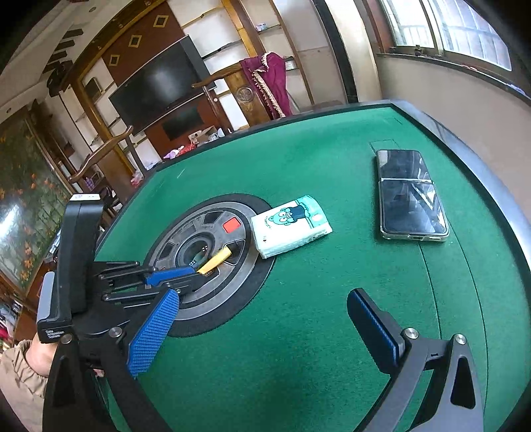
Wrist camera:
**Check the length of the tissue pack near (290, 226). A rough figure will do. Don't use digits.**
eight centimetres

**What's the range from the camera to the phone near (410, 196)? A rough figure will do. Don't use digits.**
eighteen centimetres

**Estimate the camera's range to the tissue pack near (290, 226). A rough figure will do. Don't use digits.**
twenty-one centimetres

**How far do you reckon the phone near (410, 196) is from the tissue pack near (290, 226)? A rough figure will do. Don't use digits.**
fourteen centimetres

